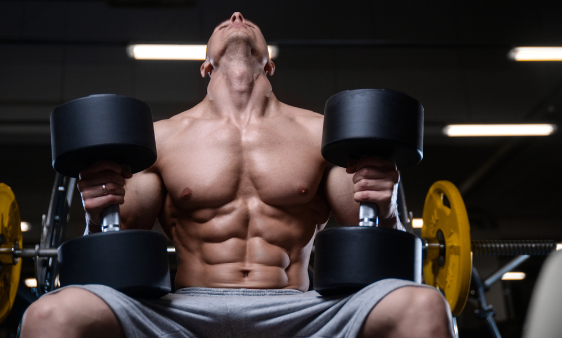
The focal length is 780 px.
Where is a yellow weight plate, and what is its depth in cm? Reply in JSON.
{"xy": [454, 243], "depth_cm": 187.9}
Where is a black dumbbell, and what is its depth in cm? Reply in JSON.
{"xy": [355, 141], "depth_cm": 145.7}
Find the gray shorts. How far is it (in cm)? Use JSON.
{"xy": [245, 313], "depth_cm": 145.1}
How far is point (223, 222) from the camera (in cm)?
167.3
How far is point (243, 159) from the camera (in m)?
1.740
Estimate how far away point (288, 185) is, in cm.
169.8
